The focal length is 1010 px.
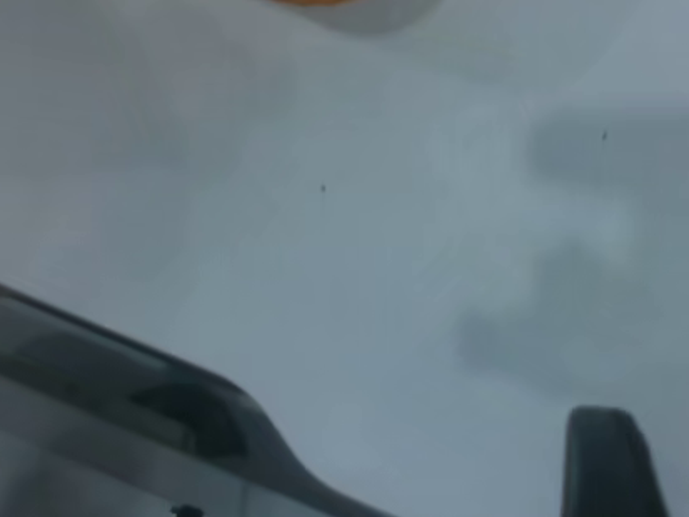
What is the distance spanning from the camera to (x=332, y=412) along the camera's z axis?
15.86 inches

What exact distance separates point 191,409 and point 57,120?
474mm

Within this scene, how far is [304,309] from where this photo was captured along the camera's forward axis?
1.313ft

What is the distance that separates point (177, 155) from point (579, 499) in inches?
12.58

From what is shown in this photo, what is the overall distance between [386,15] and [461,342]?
0.129 metres

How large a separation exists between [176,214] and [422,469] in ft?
0.458

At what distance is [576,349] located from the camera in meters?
0.385

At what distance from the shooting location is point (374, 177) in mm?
390

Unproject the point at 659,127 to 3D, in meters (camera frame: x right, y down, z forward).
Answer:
(0.117, -0.049, 0.371)

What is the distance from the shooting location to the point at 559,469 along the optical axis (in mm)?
391

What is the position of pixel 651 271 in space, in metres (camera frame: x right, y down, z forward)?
(0.115, 0.005, 0.377)

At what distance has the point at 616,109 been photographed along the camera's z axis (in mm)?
372

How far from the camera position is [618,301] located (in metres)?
0.380

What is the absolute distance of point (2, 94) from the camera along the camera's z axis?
410 mm

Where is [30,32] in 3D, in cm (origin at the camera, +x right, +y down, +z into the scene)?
(-12.2, -8.9, 40.6)

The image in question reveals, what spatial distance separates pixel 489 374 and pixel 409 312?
39 mm

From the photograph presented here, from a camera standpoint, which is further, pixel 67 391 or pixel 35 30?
pixel 67 391

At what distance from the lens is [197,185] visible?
0.402m

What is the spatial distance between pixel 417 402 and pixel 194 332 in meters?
0.093

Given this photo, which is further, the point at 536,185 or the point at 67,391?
the point at 67,391

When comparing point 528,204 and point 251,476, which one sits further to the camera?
point 251,476
